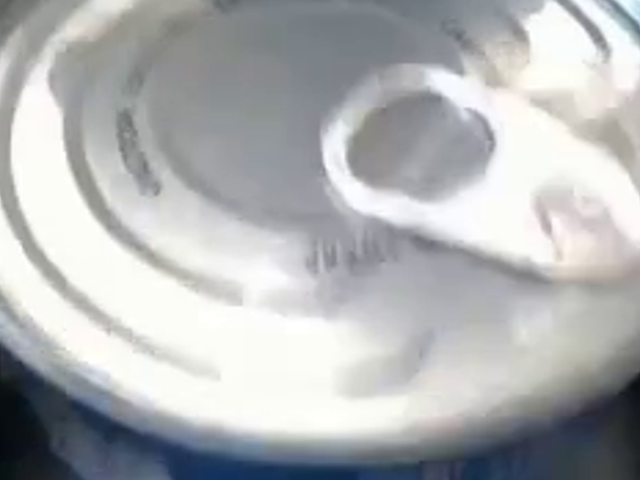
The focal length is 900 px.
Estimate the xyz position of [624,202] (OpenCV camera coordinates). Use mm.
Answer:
(28, -4, 85)

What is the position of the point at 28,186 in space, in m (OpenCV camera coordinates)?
(-0.028, -0.005, 0.084)

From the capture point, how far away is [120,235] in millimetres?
81

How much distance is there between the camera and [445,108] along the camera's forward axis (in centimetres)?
9.1

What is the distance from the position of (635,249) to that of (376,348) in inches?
1.01

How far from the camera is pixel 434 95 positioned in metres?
0.09

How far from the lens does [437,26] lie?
97mm

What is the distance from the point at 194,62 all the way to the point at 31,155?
0.02 m

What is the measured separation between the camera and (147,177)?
0.09m

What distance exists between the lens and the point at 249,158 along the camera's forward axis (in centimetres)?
8.7

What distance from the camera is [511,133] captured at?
0.290 ft

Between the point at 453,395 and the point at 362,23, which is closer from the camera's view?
the point at 453,395

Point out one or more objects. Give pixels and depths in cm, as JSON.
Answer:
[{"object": "silver pull-tab lid", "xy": [326, 191], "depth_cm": 8.5}]

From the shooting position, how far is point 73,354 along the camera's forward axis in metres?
0.07

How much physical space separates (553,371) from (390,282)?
15 millimetres
